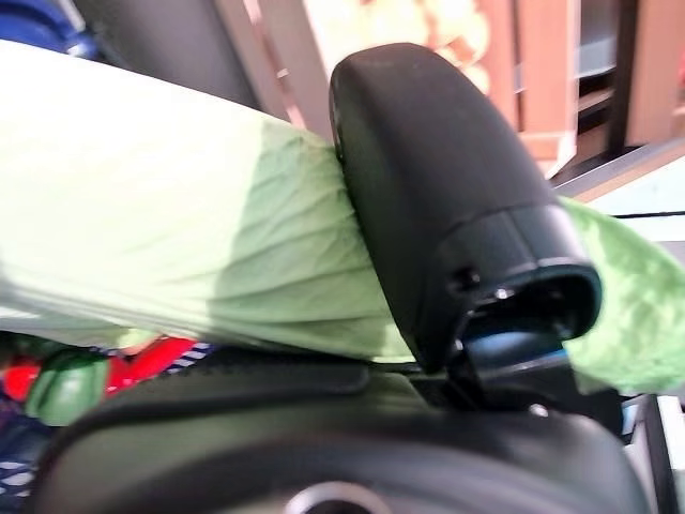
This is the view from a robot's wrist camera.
Query: depth from camera for the cabbage at x=181, y=257
Answer in cm.
Result: Approximately 8.4cm.
Query: Which would the camera see as farther away: pixel x=409, y=34 or pixel x=532, y=134?
Result: Pixel x=532, y=134.
Query: What depth does the camera see pixel x=265, y=40 at, in cm?
Result: Approximately 24.7cm.
